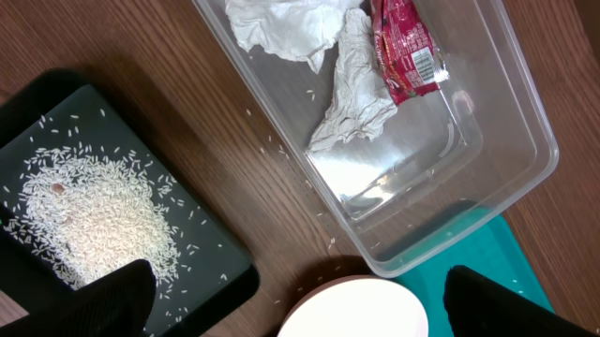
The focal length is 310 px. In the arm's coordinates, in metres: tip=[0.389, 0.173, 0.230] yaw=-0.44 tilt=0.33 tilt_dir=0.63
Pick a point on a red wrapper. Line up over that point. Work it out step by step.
Red wrapper: pixel (405, 45)
Going straight down, the gripper lands at: (264, 163)
Gap right in the picture ≈ 0.129 m
Gap up in the picture ≈ 0.116 m
Picture right, in the arm's axes = (cos(yaw), sin(yaw)) = (cos(-0.44), sin(-0.44)) = (0.905, -0.426)
Picture up, in the arm's axes = (-sin(yaw), cos(yaw)) = (0.426, 0.905)
Move = gap right * picture right + gap up * picture up = 0.129 * (0.905, -0.426) + 0.116 * (0.426, 0.905) = (0.166, 0.050) m
Target = tip + move = (0.389, 0.173) + (0.166, 0.050) = (0.555, 0.223) m
Distance to move = sqrt(0.166^2 + 0.050^2) = 0.173 m
Already lined up (within 0.02 m)? 0.173 >= 0.02, so no
